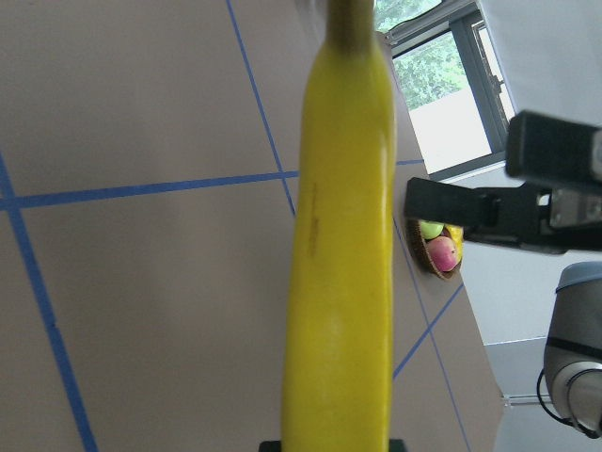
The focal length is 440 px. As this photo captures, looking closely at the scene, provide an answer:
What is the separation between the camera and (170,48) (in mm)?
543

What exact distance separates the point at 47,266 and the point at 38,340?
0.059 m

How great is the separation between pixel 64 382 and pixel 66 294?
0.070m

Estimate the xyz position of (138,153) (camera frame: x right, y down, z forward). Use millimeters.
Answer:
(-172, -79, 463)

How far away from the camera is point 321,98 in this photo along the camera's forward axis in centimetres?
13.0

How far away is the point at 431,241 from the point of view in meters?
1.073

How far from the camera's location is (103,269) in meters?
0.396

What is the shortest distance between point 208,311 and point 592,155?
0.399 m

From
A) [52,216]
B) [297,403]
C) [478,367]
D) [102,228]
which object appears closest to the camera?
[297,403]

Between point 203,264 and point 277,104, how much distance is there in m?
0.337

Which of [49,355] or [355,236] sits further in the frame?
[49,355]

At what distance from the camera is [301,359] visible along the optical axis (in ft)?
0.407

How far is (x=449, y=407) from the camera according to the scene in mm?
989

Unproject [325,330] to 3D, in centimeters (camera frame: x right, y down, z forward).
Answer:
(0.7, 2.9, 12.2)

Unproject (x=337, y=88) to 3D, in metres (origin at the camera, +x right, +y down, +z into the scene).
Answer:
(0.011, -0.041, 0.128)

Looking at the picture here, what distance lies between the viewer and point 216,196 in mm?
543

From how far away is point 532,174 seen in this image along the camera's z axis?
0.167m

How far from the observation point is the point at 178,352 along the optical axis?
438 millimetres

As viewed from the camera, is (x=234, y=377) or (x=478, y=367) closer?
(x=234, y=377)

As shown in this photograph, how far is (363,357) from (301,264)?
31mm

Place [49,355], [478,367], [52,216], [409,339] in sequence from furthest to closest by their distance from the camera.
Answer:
[478,367], [409,339], [52,216], [49,355]

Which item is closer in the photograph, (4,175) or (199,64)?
(4,175)

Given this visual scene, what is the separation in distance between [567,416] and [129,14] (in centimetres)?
70.7
